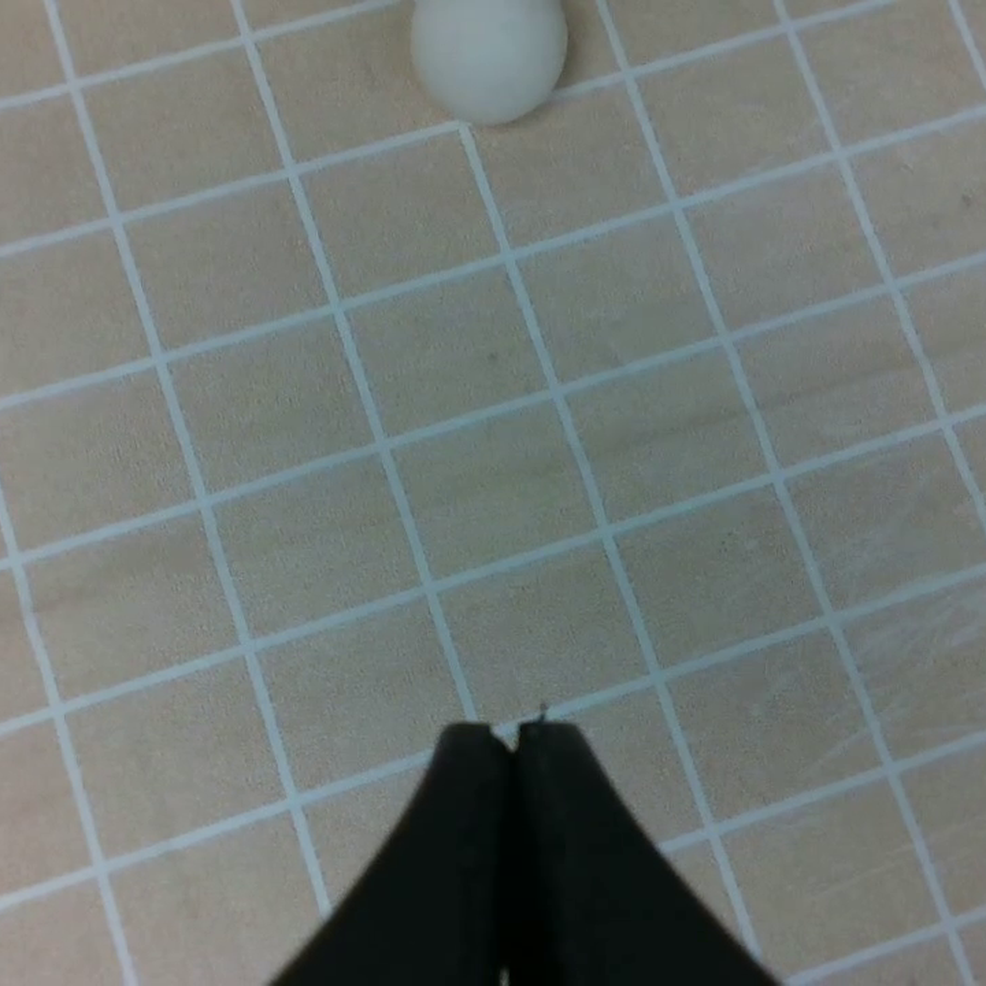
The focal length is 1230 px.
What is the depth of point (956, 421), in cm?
32.8
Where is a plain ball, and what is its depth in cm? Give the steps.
Pixel: (486, 43)
Endpoints: (414, 62), (563, 62)
Apparent span = 563 - 414 = 149 px
Real span ≈ 3.8 cm
Depth = focal length × real span / apparent span = 1230 × 3.8 / 149 = 31.4 cm
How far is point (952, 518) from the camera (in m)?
0.323
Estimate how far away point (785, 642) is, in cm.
31.5
